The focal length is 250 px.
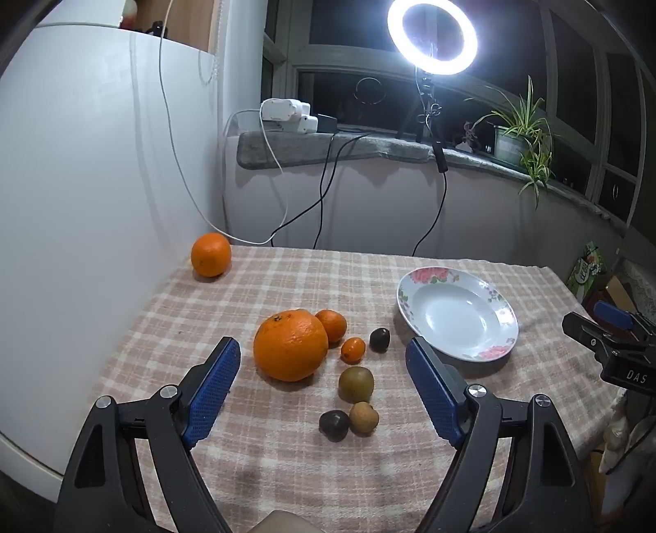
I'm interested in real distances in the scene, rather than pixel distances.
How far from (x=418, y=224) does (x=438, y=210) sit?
2.50 inches

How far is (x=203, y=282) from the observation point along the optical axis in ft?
1.18

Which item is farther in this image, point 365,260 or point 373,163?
point 373,163

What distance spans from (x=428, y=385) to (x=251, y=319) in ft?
0.83

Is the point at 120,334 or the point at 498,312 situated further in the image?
the point at 498,312

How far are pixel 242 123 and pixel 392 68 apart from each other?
2.859 ft

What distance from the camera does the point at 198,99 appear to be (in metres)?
0.36

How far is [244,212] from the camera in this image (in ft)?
1.93

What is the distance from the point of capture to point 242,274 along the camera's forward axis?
0.38 m

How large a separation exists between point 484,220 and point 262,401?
650 millimetres

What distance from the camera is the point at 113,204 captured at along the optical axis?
0.22 meters

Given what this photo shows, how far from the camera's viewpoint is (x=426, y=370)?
0.09 metres

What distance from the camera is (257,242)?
0.63 metres

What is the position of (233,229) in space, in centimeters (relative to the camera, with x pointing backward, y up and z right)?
(-61.5, 11.1, -23.2)

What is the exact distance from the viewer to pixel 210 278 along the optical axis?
0.37m

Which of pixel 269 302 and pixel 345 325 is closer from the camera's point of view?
pixel 345 325

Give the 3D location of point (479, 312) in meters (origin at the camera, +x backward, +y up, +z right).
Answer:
(-0.314, -0.058, 0.227)
